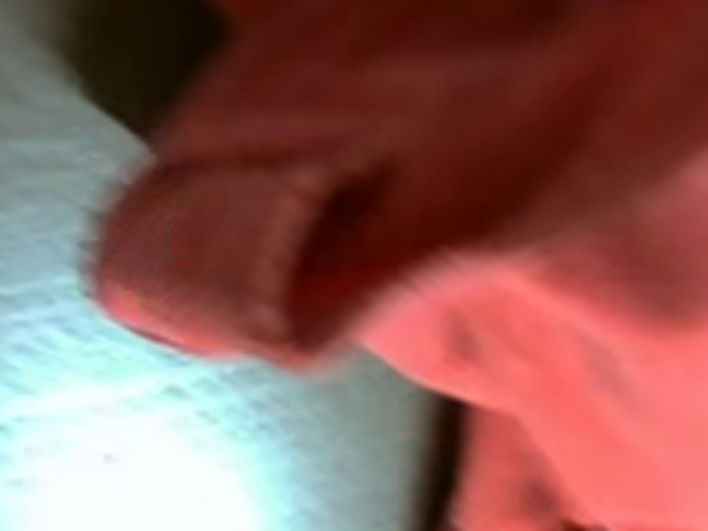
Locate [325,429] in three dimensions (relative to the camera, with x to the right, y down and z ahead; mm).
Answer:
(-4, 26, 174)

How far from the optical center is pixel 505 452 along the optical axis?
0.573ft

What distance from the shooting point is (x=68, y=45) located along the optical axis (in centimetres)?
14.0

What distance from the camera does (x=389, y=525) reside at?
0.186 m

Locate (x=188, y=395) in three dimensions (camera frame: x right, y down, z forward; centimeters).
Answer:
(-2.5, 2.0, 16.4)

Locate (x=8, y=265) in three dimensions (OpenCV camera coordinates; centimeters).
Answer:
(-4.6, 0.0, 14.9)

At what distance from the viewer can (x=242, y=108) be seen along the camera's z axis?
132mm

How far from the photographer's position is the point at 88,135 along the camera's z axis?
145 millimetres

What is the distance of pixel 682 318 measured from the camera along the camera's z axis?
5.78 inches

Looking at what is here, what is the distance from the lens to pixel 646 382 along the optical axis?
5.93 inches

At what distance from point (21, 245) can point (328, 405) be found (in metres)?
0.054

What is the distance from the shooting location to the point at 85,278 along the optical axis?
15.2 centimetres

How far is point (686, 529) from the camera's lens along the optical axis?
0.165 m
